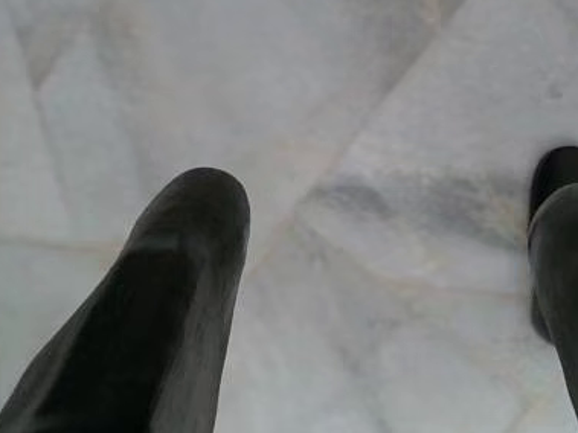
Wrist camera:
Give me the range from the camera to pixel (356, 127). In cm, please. 65.0 centimeters.
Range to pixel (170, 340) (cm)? 6.4 centimeters.
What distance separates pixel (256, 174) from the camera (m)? 0.680 meters.
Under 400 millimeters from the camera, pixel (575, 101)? No.
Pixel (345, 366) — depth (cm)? 66.6 centimeters.
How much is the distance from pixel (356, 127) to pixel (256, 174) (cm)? 11.9 centimeters.
